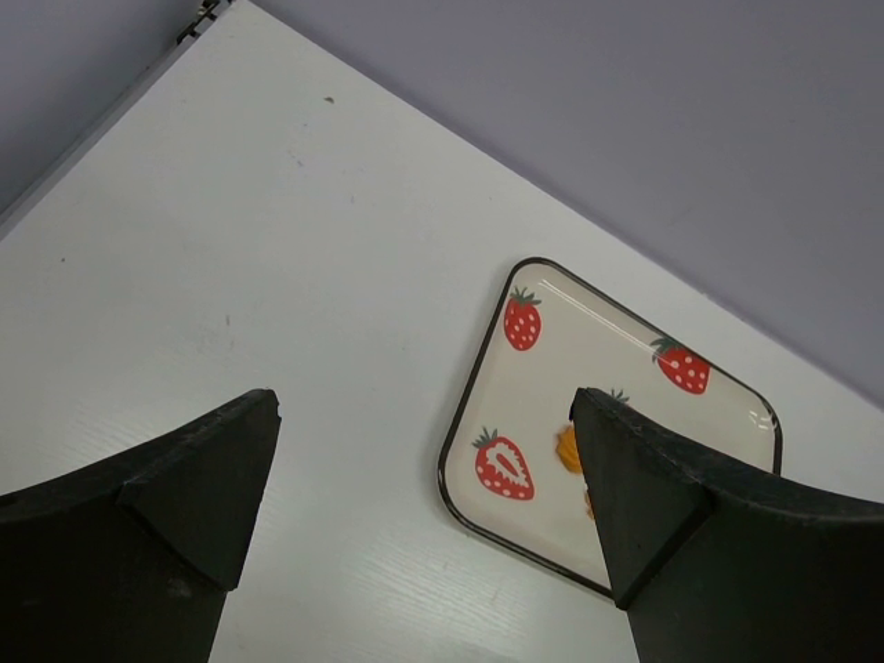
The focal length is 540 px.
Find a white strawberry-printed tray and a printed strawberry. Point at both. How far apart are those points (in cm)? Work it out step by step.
White strawberry-printed tray: pixel (557, 339), depth ≈ 51.0 cm
Printed strawberry: pixel (502, 468), depth ≈ 44.2 cm
Offset in the image plane ≈ 12.1 cm
Depth offset = 51.0 − 44.2 = 6.8 cm
Total distance = √(offset in the image plane² + depth offset²) = √(12.1² + 6.8²) = 13.9 cm
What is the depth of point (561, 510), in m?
0.452
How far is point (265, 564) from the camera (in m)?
0.352
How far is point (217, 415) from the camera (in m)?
0.120
